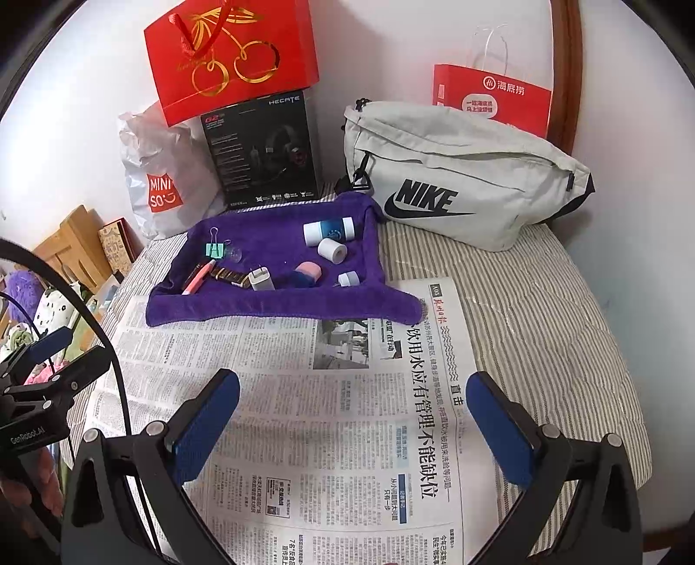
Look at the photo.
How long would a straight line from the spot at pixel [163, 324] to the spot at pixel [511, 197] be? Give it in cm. approx. 54.1 cm
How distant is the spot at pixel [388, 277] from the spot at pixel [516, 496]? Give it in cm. approx. 31.2 cm
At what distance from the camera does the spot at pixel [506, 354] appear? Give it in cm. approx. 26.7 cm
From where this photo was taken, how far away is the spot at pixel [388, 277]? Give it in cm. approx. 36.2 cm
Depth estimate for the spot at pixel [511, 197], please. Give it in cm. approx. 30.5 cm
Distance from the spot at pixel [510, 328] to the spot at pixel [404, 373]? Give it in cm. approx. 15.1 cm
